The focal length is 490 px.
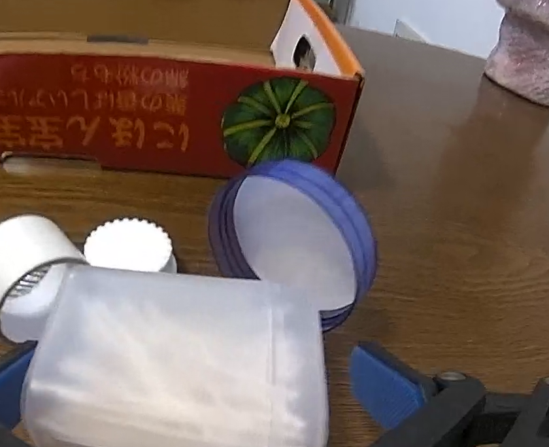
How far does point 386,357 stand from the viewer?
122 millimetres

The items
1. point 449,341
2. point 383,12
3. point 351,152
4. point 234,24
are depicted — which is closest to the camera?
point 449,341

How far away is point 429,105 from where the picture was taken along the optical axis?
0.433 meters

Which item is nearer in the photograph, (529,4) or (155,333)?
(155,333)

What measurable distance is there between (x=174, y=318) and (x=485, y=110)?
0.440 m

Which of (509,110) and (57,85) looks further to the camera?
(509,110)

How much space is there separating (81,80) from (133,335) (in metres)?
0.156

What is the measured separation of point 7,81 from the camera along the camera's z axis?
214 mm

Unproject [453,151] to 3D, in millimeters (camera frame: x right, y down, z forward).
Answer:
(142, -56, 364)

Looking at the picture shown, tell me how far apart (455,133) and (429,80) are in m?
0.127

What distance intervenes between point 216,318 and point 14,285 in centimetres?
6.7

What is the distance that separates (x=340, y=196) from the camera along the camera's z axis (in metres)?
0.164

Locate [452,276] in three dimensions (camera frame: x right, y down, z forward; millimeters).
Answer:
(95, 27, 245)

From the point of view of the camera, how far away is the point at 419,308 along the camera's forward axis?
0.730ft

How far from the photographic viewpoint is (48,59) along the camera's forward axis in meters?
0.210

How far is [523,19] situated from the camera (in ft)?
1.612

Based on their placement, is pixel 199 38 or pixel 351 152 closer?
pixel 351 152

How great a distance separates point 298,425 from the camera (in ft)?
0.343

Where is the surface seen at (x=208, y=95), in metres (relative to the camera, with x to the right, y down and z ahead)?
(-0.032, -0.064, 0.235)

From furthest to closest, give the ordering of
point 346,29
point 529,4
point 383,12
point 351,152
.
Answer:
point 383,12 > point 346,29 > point 529,4 > point 351,152

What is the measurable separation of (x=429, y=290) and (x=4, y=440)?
20.9 centimetres

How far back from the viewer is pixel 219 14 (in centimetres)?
41.9
